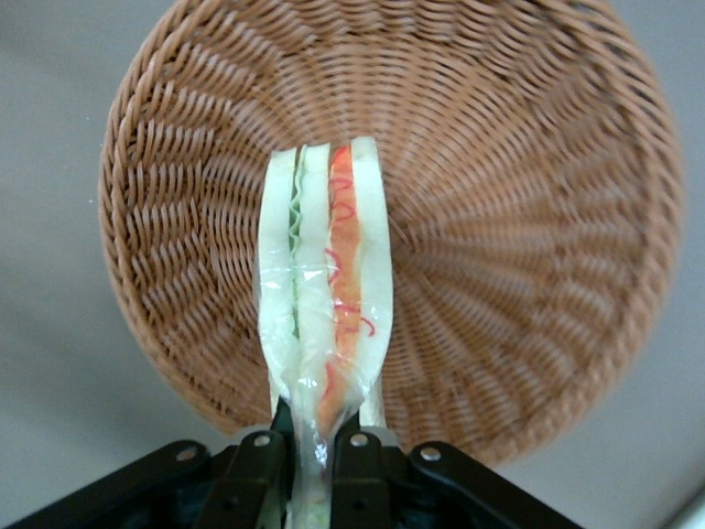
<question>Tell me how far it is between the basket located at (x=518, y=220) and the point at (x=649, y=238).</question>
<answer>2.6 in</answer>
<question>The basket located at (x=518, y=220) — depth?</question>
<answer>9.6 in</answer>
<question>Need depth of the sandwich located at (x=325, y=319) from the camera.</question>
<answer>5.6 in</answer>
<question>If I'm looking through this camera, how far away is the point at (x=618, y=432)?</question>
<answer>11.5 in</answer>
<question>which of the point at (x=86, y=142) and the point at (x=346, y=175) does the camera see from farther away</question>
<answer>the point at (x=86, y=142)</answer>
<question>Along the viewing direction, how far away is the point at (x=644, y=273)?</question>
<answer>8.0 in</answer>
